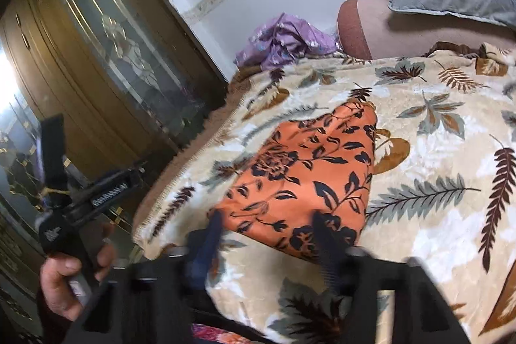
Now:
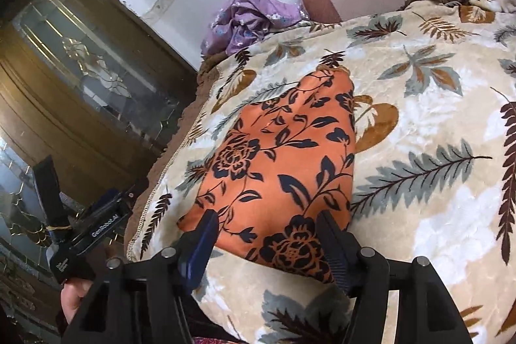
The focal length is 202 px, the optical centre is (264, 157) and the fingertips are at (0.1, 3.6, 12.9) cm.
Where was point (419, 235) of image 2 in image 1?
[417, 241]
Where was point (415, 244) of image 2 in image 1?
[414, 247]
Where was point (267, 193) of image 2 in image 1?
[302, 194]
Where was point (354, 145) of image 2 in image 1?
[373, 168]
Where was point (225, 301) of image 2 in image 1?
[241, 287]
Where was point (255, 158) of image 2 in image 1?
[294, 166]
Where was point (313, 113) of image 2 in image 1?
[344, 137]
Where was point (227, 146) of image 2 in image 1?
[266, 152]
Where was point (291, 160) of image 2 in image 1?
[325, 171]
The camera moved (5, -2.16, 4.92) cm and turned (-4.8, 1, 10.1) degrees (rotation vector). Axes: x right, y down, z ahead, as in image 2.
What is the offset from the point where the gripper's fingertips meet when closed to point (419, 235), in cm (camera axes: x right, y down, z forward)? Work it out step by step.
In image 1: (417, 241)
Lens distortion: too large to triangulate
Depth ~ 14.3 cm
Right of the camera ~ 15.3 cm
Down from the camera ~ 7.7 cm
From the fingertips = (right, down, depth) - fingertips = (15.3, 7.7, 14.3) - (0.1, 3.6, 12.9) = (15.2, 4.1, 1.4) cm
Would the fingertips close on that exact spot? no
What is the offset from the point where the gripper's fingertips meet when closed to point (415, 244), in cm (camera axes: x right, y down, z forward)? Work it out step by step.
In image 1: (414, 247)
Lens distortion: too large to triangulate
Depth ~ 14.1 cm
Right of the camera ~ 14.8 cm
Down from the camera ~ 8.5 cm
From the fingertips = (right, down, depth) - fingertips = (14.8, 8.5, 14.1) - (0.1, 3.6, 12.9) = (14.7, 4.9, 1.2) cm
Would the fingertips close on that exact spot? no
